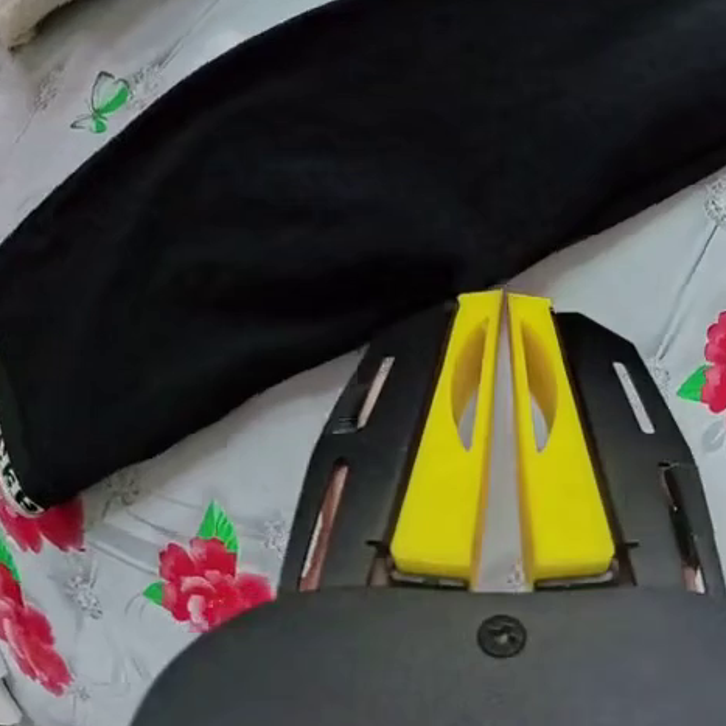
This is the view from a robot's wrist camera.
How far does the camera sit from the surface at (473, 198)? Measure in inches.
About 7.7 in.

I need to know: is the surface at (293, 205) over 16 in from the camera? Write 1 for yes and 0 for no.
0

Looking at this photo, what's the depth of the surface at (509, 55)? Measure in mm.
Approximately 186 mm.

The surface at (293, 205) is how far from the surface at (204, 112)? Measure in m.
The distance is about 0.089 m.

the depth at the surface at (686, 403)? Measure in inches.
Depth: 7.2 in.

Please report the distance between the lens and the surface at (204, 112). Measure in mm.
It's about 228 mm away.

